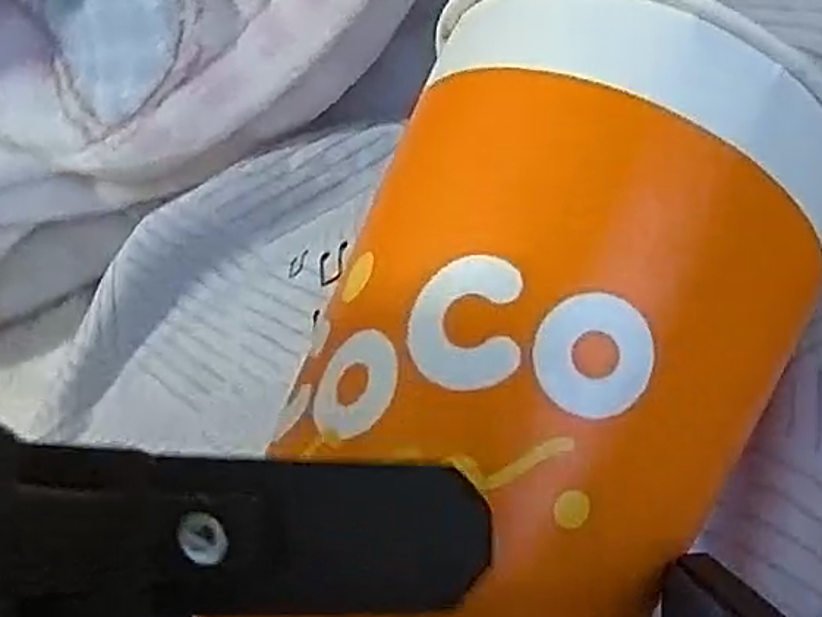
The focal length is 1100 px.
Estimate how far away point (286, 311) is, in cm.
29.4
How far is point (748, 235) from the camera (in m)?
0.132
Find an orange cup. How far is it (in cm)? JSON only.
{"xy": [617, 207], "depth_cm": 12.9}
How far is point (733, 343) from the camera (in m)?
0.133
